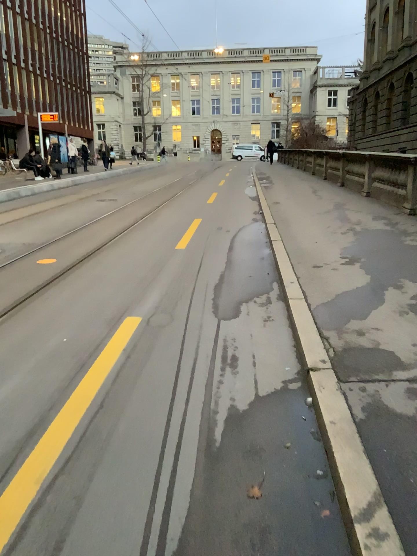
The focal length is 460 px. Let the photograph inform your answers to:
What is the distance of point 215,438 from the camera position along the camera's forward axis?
7.97ft

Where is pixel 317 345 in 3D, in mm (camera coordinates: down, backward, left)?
(529, -3330, -789)

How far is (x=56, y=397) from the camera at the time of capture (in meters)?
2.87

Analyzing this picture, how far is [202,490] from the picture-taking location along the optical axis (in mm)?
2061

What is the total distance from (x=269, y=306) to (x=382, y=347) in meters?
1.34

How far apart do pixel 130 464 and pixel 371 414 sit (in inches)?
49.9

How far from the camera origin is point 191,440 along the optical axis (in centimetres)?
242

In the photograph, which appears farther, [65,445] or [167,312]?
[167,312]

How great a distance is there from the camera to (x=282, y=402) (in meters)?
2.75

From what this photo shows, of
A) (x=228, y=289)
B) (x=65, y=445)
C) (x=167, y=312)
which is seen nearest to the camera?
(x=65, y=445)

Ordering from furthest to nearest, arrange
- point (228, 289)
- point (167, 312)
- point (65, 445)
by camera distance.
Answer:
1. point (228, 289)
2. point (167, 312)
3. point (65, 445)

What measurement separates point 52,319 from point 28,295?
0.91 metres

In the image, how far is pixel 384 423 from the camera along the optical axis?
2.35 meters

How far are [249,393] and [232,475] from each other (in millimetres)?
764

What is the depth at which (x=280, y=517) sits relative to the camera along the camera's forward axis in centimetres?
190

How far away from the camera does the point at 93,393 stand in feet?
9.53

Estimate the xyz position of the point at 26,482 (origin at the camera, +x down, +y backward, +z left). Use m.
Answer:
(0.97, -2.13, 0.84)

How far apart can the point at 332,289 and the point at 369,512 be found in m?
2.86

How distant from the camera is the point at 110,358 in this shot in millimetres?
3383

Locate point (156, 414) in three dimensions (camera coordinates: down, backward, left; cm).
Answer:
(82, -266, 29)

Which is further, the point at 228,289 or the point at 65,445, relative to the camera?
the point at 228,289

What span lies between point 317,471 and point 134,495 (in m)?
0.84
